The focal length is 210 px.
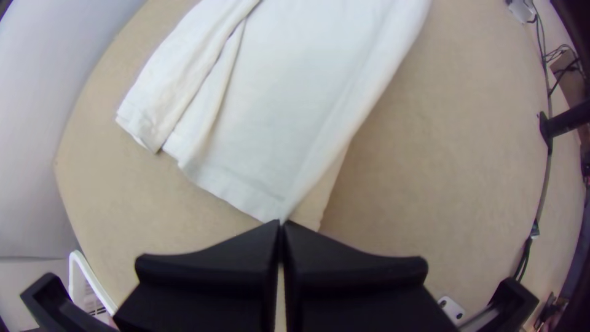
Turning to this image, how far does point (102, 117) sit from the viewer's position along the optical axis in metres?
0.241

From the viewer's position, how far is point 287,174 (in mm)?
173

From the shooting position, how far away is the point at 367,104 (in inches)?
6.22

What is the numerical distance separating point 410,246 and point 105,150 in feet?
1.252

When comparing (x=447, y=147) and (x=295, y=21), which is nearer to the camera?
(x=447, y=147)

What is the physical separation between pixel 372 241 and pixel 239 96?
174 millimetres

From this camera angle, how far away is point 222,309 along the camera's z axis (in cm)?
3.8

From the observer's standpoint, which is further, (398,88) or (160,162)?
(160,162)

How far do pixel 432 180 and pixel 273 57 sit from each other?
188mm

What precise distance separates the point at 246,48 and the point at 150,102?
0.115 metres

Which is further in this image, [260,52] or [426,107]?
[260,52]

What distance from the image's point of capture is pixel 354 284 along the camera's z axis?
4.0cm

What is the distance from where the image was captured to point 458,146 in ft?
0.476

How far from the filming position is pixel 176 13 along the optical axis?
9.43 inches

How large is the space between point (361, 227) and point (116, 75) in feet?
1.329

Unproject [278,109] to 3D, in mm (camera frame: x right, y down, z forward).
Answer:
(-1, -53, 181)

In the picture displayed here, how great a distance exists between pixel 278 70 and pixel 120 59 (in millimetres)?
303

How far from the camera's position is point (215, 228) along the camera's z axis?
0.588ft

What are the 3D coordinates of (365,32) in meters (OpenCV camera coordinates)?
(0.090, -0.144, 0.175)

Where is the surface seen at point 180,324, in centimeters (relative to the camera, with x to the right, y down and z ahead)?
(-2.1, 3.2, 3.2)

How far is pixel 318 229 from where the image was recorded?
0.158m
